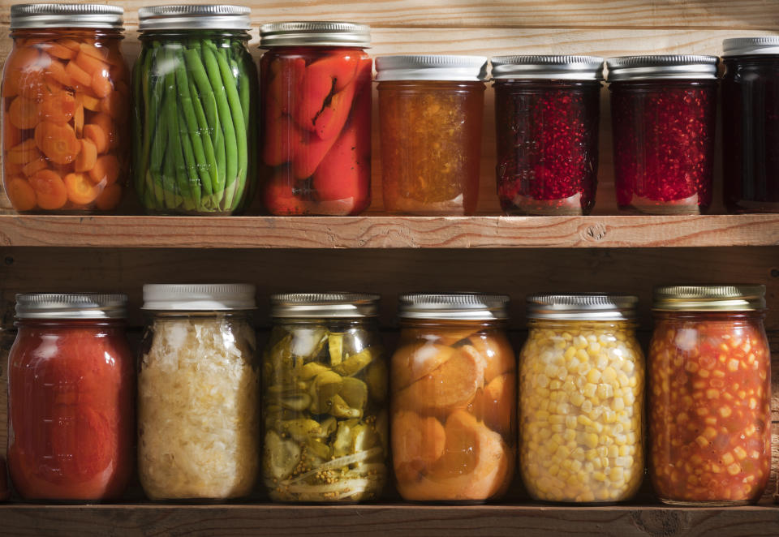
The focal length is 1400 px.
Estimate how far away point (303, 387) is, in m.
0.868
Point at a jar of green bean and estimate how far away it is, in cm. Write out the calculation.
Position in the image: (195, 110)
Edges: (195, 6), (195, 214)
Span in pixels = 214 − 6 = 208 px
Real span ≈ 12.7 cm
Depth = focal length × real span / span in pixels = 1400 × 12.7 / 208 = 85.5 cm
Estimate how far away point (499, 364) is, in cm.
88.0
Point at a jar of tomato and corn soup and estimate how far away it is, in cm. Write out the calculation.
Position in the image: (710, 394)
Edges: (710, 285), (710, 504)
Span in pixels = 504 − 285 = 219 px
Real span ≈ 13.5 cm
Depth = focal length × real span / span in pixels = 1400 × 13.5 / 219 = 86.3 cm
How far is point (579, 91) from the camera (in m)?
0.867
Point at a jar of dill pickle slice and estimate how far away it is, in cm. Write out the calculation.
Position in the image: (324, 400)
Edges: (324, 293), (325, 500)
Span in pixels = √((325 − 324)² + (500 − 293)²) = 207 px
Real span ≈ 12.9 cm
Depth = focal length × real span / span in pixels = 1400 × 12.9 / 207 = 87.2 cm
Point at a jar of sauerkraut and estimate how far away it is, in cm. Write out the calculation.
Position in the image: (198, 393)
Edges: (196, 498), (200, 285)
Span in pixels = √((200 − 196)² + (498 − 285)²) = 213 px
Real span ≈ 13.2 cm
Depth = focal length × real span / span in pixels = 1400 × 13.2 / 213 = 86.8 cm
